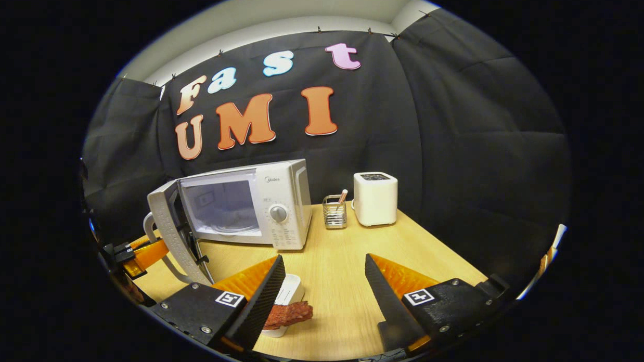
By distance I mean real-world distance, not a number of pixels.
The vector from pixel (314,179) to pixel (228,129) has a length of 582 millimetres.
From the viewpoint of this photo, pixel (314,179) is 836 millimetres away.
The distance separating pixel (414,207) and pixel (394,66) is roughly 989 millimetres.
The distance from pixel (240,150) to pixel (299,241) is 666 millimetres.
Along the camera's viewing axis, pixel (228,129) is 775 millimetres out.
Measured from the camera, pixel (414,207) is 841 millimetres away.
